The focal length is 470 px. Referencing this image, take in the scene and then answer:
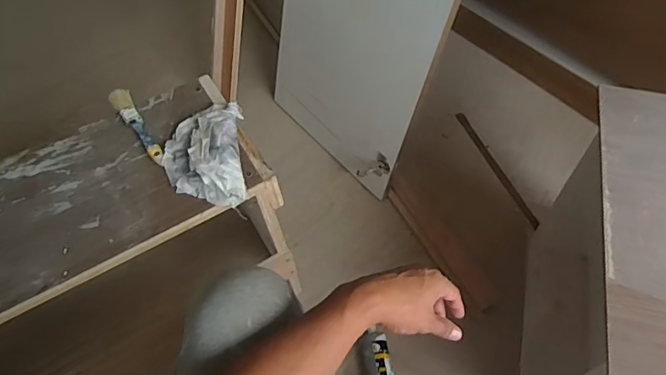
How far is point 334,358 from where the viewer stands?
1.478 feet

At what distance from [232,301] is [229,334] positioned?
3.3cm

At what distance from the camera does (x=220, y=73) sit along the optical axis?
4.234ft

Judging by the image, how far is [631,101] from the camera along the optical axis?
709 mm

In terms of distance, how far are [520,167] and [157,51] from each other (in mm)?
1171

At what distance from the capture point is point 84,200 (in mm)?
652

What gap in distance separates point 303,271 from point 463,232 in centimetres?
36.8

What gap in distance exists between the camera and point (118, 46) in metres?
1.516

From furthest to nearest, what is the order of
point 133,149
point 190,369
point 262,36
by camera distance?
point 262,36, point 133,149, point 190,369

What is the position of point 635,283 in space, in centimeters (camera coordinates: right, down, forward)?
(35.5, 11.4, 54.8)

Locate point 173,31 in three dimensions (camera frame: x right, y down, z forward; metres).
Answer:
(-0.521, -0.508, 1.530)

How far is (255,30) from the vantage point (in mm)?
1646

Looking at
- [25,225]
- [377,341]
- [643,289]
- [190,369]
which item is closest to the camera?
[190,369]

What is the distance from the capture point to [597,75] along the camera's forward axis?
1.082m

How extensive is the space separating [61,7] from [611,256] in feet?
5.375

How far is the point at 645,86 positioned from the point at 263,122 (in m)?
0.908

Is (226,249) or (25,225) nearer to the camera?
(25,225)

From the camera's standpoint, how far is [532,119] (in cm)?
134.0

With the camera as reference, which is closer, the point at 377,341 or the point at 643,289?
the point at 643,289

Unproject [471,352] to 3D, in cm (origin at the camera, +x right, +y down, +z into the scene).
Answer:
(28.4, 33.7, 95.6)

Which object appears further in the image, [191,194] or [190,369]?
[191,194]

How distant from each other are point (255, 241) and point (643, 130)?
2.704 ft

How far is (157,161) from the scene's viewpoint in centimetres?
68.0
